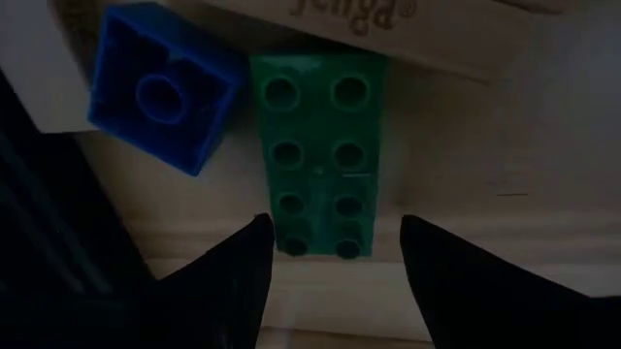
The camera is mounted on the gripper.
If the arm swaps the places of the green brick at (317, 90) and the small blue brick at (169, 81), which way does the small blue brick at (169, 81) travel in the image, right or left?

Right.

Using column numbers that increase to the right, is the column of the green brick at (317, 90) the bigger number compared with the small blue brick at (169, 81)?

Yes.

